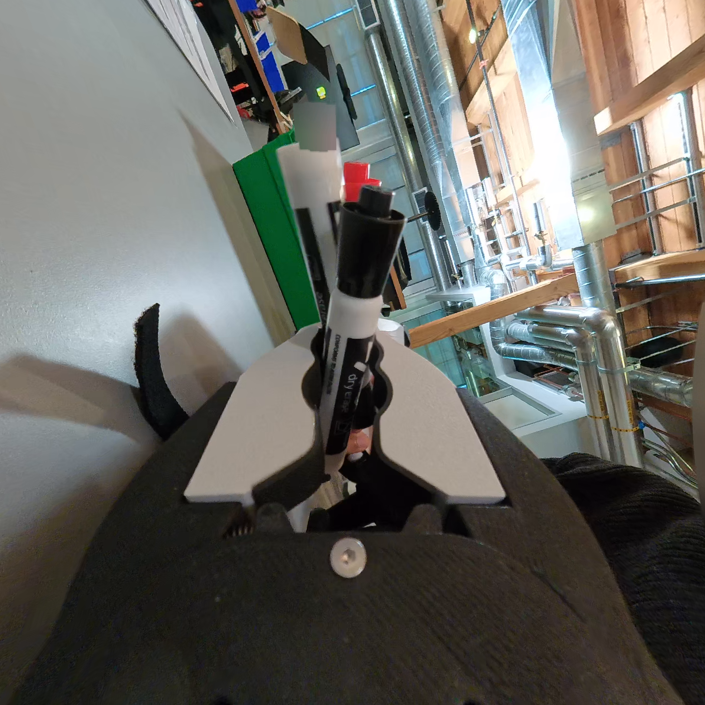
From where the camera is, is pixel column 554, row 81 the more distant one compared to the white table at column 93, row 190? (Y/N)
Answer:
Y
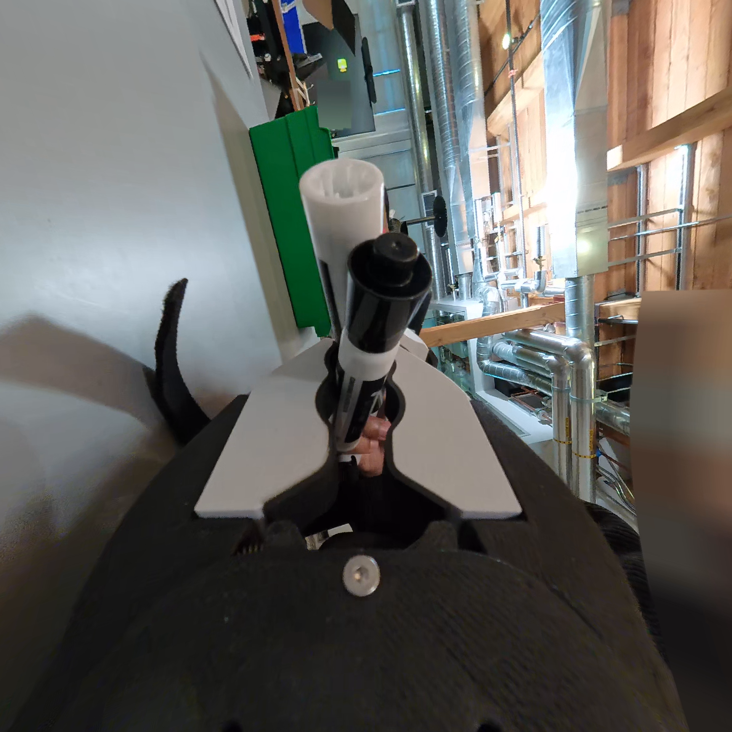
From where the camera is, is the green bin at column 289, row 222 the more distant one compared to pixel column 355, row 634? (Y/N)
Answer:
Y
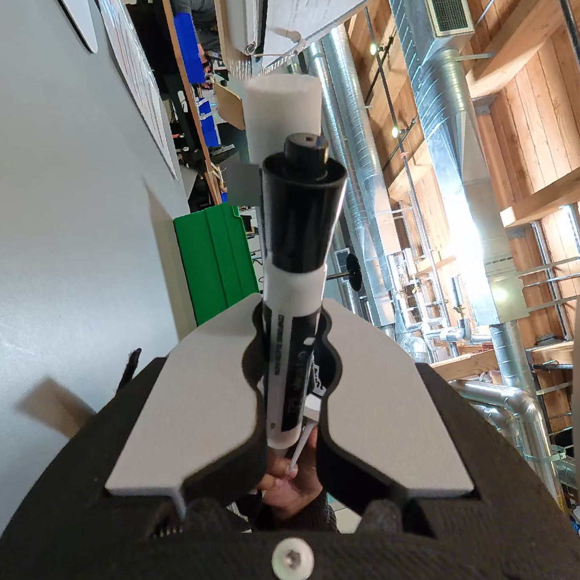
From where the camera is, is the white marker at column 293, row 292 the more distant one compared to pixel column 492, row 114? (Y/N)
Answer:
N
